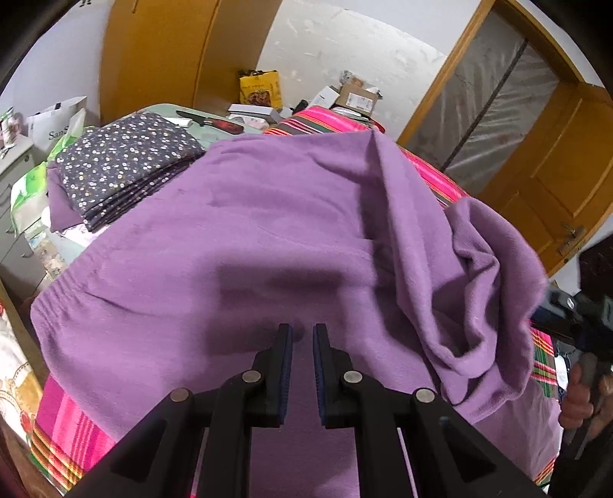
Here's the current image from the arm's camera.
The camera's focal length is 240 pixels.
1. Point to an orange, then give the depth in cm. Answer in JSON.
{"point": null, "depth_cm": null}
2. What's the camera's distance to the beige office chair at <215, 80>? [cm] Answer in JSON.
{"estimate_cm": null}
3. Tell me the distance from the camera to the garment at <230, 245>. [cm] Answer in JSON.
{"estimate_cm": 14.2}
